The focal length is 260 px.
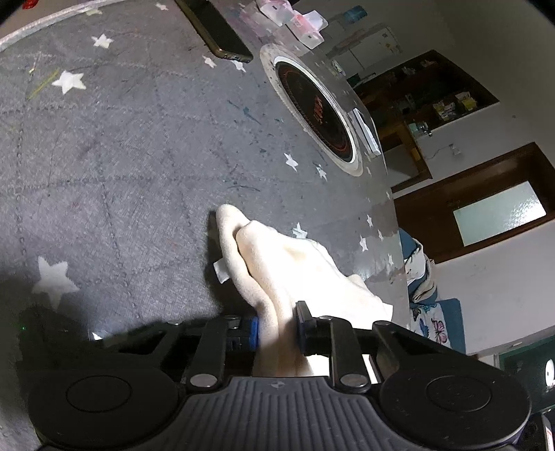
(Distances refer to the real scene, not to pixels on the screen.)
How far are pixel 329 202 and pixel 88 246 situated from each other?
273mm

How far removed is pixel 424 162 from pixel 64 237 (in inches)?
105.79

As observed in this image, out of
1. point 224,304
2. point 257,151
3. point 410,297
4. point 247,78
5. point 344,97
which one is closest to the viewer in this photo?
point 224,304

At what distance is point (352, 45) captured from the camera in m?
3.241

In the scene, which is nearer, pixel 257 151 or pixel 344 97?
pixel 257 151

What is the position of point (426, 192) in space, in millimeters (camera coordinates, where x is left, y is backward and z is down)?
(-1483, -2261, -516)

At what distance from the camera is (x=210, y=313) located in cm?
14.8

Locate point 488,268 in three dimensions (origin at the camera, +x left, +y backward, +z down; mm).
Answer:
(-1624, -1506, 189)

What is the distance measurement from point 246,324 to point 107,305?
70 mm

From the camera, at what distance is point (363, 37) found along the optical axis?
3.103m

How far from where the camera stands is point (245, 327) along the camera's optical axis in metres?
0.108

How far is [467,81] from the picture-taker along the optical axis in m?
2.396

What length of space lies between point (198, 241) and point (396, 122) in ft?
7.471

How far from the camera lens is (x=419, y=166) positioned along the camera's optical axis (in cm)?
221.3

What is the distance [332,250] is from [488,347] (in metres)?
1.866

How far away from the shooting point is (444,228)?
2190 mm

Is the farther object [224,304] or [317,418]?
[224,304]

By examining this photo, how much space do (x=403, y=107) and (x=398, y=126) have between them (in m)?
2.394

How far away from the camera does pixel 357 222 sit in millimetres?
378

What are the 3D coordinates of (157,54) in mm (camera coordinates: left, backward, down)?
(113, -171, -177)

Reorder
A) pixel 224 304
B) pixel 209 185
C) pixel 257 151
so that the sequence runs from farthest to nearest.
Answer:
1. pixel 257 151
2. pixel 209 185
3. pixel 224 304

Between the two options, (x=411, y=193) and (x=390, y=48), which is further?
(x=390, y=48)

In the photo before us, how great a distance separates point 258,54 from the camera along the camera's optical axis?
0.333 metres
